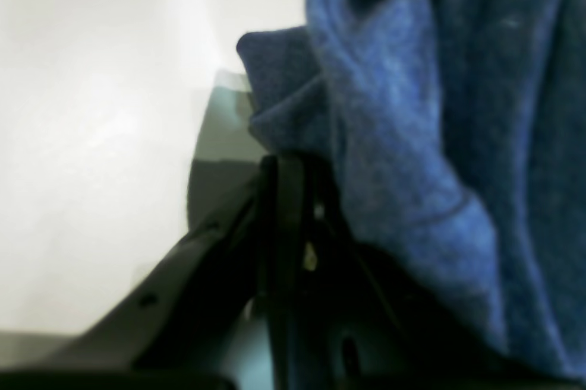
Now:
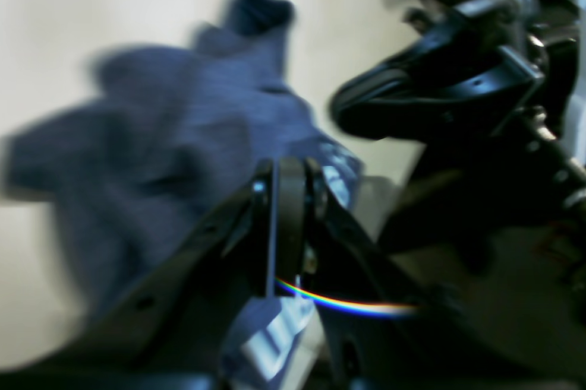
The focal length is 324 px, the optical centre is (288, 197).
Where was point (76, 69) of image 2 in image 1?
out of view
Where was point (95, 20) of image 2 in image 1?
out of view
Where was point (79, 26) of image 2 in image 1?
out of view
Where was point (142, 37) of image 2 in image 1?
out of view
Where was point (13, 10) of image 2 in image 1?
out of view
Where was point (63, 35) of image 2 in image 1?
out of view
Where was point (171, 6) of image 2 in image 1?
out of view
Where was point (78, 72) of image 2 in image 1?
out of view
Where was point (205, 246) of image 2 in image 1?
on the gripper
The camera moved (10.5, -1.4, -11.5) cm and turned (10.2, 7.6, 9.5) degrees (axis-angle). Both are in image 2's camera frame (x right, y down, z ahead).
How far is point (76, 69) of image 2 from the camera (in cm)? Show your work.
Same point in image 1: out of view, so can't triangulate
Depth ≈ 20.6 cm
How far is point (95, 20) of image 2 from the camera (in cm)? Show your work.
Same point in image 1: out of view, so can't triangulate
Depth ≈ 22.2 cm
